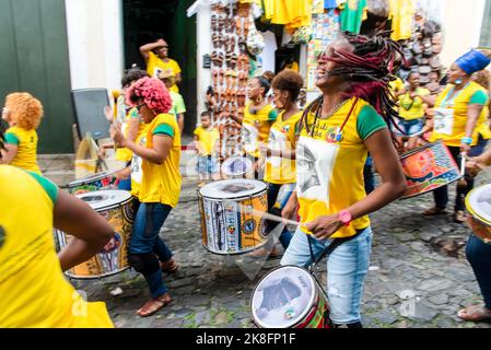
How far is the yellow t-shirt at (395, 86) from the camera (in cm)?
674.2
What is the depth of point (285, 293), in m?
1.77
